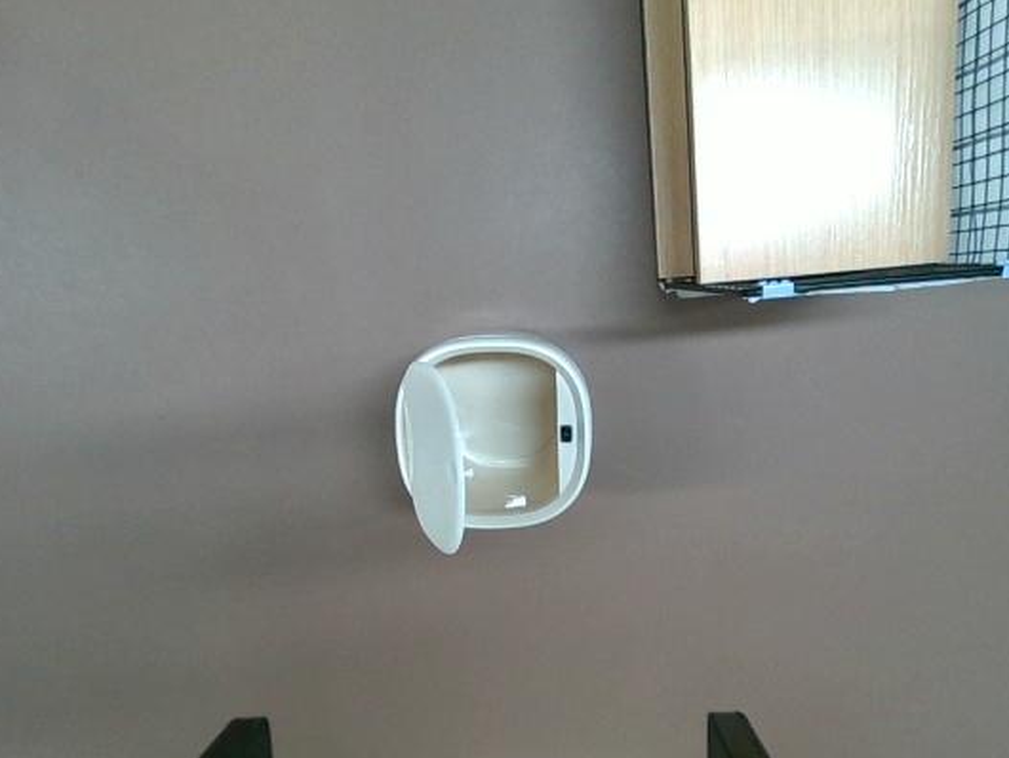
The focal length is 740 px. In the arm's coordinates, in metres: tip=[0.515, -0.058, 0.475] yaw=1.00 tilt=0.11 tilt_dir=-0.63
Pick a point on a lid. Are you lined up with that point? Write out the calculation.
Lid: at (435, 442)
Going straight down, the gripper lands at: (536, 388)
Gap right in the image ≈ -0.066 m
Gap up in the image ≈ -0.018 m
Image right, in the arm's axes = (cos(yaw), sin(yaw)) = (cos(1.00), sin(1.00)) = (0.540, 0.841)
Image up, in the arm's axes = (-sin(yaw), cos(yaw)) = (-0.841, 0.540)
Move = gap right · image right + gap up · image up = -0.066 · (0.540, 0.841) + (-0.018) · (-0.841, 0.540) = (-0.021, -0.065) m
Goal = tip + move = (0.515, -0.058) + (-0.021, -0.065) = (0.494, -0.123) m
Length of the move = √((-0.021)² + (-0.065)²) = 0.068 m
Lined up (within 0.02 m)? 0.068 ≥ 0.02, so no
